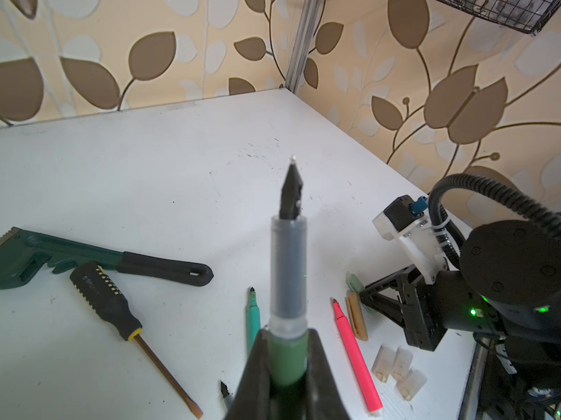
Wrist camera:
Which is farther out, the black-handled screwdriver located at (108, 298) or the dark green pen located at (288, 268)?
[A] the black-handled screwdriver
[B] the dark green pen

A

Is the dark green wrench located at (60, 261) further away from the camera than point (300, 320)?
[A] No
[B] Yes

B

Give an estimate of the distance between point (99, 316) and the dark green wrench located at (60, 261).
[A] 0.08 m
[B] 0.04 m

A

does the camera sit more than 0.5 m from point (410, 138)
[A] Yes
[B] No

A

